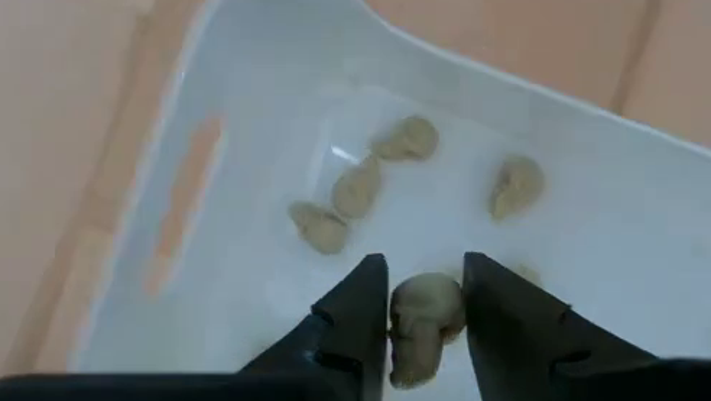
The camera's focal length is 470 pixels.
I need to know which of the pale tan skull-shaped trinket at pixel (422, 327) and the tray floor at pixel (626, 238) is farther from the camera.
The tray floor
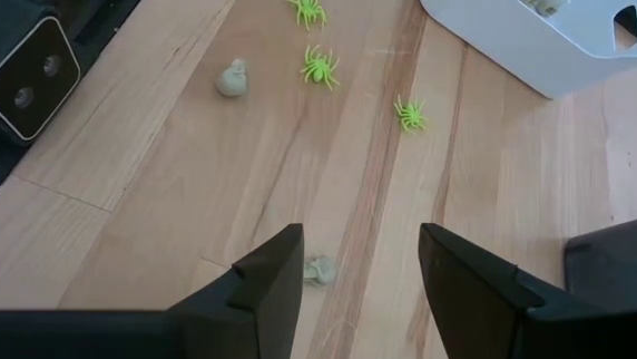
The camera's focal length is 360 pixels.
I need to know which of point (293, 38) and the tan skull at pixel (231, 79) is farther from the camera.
Point (293, 38)
